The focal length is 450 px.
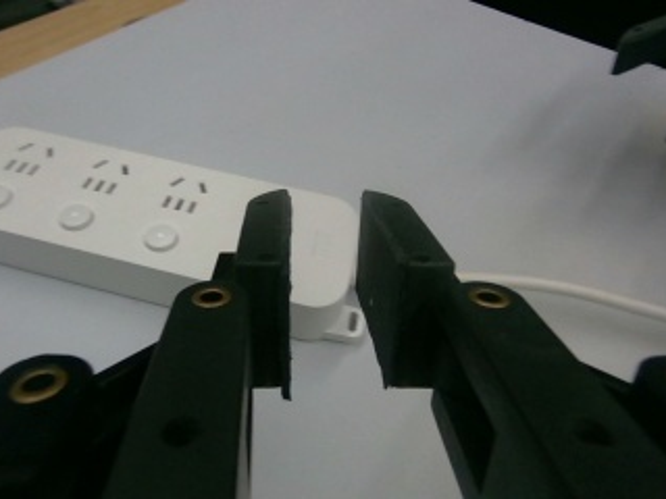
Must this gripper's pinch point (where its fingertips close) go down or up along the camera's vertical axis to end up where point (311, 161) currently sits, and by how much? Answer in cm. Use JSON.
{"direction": "up", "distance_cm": 5.9}

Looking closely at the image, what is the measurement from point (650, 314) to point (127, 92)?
13.46 inches

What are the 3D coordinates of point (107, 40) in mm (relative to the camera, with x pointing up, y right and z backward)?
(169, -182, -348)

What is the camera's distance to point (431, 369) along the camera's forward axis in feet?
0.30

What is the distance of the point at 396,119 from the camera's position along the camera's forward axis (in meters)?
0.33

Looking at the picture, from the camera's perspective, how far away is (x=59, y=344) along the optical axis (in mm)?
195

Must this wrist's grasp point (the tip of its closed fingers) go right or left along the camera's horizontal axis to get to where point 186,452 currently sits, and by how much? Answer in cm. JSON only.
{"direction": "left", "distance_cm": 1.6}

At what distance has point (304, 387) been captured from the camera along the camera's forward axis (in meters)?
0.20

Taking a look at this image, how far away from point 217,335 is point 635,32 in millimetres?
298

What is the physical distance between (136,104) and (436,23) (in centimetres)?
28.9

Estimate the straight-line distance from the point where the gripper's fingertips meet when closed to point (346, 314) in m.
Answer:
0.11

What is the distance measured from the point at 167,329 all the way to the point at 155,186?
172 mm

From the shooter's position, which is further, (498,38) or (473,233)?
(498,38)

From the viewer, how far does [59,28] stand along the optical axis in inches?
14.67

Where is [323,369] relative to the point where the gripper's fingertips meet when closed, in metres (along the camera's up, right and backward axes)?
(-0.053, -0.005, -0.096)

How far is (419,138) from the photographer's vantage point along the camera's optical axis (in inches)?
12.70

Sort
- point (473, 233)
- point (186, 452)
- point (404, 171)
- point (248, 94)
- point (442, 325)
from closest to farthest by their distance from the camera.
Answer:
point (186, 452) < point (442, 325) < point (473, 233) < point (404, 171) < point (248, 94)

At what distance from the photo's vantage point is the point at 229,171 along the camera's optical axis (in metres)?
0.28

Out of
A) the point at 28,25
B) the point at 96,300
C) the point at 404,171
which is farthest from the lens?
the point at 28,25

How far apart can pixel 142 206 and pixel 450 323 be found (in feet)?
0.58

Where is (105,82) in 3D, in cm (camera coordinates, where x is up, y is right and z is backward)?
(12.2, -16.5, -31.4)

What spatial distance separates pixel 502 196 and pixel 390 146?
0.08 meters

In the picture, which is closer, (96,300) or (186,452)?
(186,452)

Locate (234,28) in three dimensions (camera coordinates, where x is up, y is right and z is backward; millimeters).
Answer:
(192, -86, -384)

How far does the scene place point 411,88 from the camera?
360 millimetres

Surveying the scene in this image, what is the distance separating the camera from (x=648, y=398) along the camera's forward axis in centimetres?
6.5
